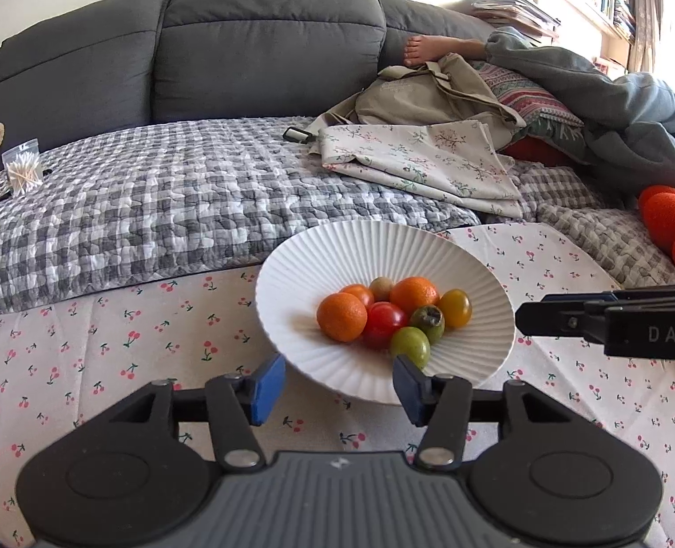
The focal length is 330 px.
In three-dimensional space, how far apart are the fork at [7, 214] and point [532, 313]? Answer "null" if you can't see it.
null
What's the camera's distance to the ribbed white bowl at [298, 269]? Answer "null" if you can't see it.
29.6 cm.
